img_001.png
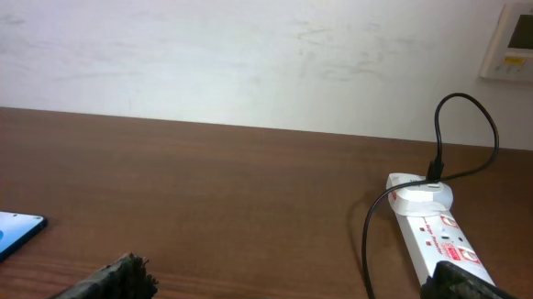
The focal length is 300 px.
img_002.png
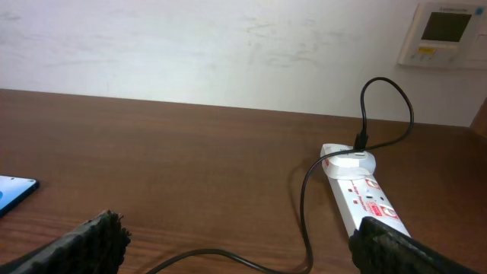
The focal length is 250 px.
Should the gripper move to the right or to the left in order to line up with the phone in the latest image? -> Left.
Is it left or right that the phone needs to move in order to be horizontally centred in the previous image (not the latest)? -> Right.
